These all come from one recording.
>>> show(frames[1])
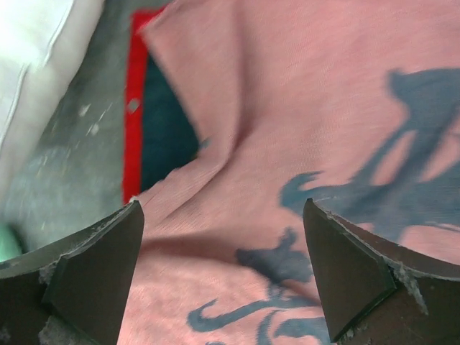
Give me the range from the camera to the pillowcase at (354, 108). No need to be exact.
0.30 meters

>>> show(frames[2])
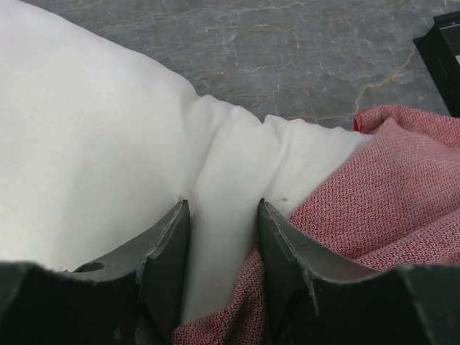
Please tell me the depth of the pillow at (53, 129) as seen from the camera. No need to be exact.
0.16 meters

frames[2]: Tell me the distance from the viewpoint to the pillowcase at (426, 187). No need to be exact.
0.16 meters

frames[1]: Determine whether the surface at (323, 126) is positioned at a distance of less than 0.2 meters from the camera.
no

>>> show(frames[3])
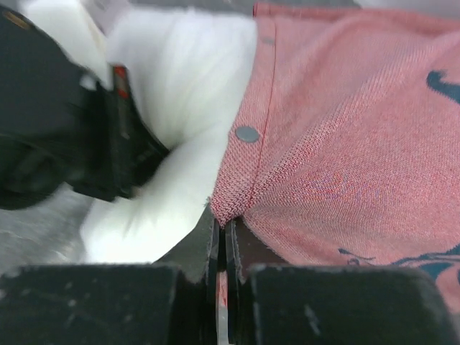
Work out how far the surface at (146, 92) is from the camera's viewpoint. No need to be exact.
0.27 meters

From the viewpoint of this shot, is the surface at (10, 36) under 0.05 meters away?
no

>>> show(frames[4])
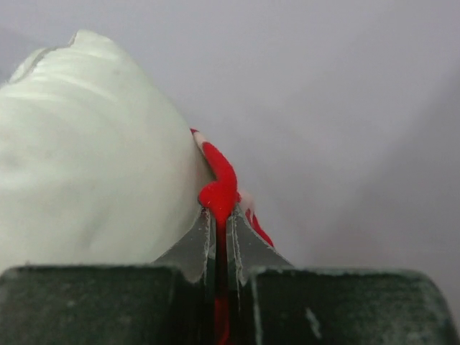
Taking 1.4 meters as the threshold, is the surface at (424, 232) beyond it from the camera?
no

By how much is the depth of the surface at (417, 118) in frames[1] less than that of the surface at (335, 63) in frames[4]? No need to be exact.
0.20 meters

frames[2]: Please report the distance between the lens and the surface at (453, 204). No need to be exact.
0.15 meters

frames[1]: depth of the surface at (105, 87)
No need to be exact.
0.34 meters

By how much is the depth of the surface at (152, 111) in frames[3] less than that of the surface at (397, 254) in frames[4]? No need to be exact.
0.34 meters

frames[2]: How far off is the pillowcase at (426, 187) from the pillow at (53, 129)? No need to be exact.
0.19 meters

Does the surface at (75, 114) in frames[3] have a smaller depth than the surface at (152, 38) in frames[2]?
yes

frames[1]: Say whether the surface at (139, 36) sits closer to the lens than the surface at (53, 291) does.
no

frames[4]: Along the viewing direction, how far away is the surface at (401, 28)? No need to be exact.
0.45 meters

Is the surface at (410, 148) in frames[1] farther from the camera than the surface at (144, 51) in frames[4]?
no

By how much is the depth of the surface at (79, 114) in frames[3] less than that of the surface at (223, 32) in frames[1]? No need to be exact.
0.18 meters

